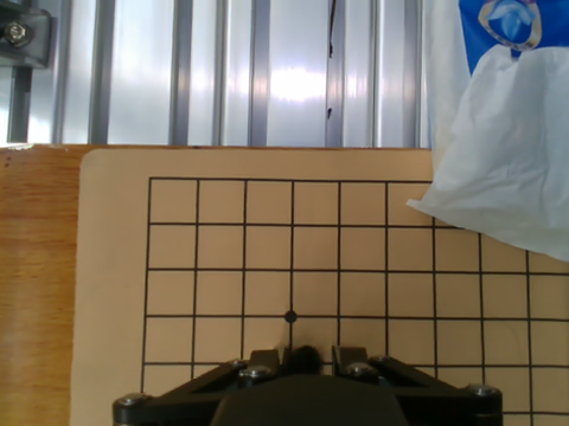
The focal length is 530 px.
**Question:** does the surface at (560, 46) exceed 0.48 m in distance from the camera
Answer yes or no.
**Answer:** no

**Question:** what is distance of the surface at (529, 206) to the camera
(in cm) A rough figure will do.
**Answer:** Roughly 23 cm from the viewpoint.

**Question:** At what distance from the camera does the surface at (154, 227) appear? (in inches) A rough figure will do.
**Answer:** 11 in from the camera.

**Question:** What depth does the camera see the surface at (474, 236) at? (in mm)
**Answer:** Looks like 266 mm.

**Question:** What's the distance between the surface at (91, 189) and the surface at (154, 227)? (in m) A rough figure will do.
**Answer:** That's roughly 0.04 m.

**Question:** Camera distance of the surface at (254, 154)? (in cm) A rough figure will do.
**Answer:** The depth is 27 cm.

